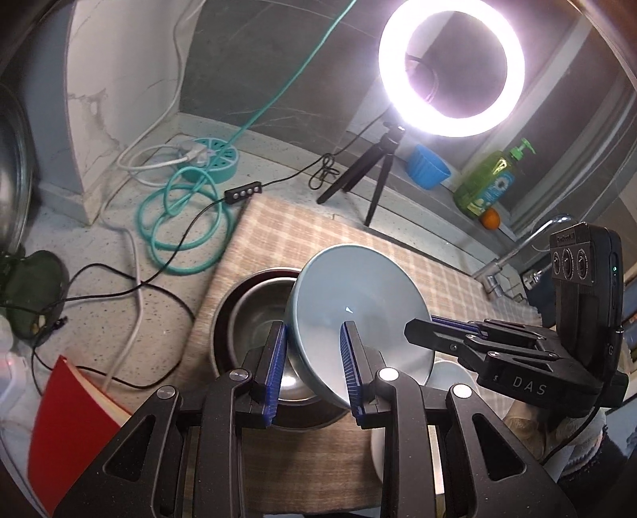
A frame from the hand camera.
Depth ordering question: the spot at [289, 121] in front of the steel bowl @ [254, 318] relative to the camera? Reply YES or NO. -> NO
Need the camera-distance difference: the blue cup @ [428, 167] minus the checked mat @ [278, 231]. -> 13.2 cm
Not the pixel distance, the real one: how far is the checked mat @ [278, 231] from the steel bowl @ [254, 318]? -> 16.9 cm
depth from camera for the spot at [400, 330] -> 16.9 cm
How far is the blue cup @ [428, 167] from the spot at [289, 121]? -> 31.4 cm
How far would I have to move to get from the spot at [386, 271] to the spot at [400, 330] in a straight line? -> 4.6 cm
